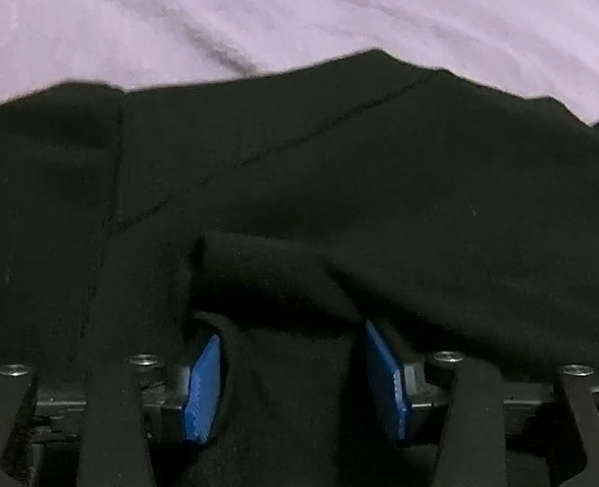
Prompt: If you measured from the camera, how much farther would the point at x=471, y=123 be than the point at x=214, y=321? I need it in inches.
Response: 2 inches

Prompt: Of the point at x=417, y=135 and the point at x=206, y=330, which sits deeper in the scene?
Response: The point at x=417, y=135

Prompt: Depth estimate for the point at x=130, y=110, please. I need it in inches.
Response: 7 inches

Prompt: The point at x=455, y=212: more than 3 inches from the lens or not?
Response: Yes

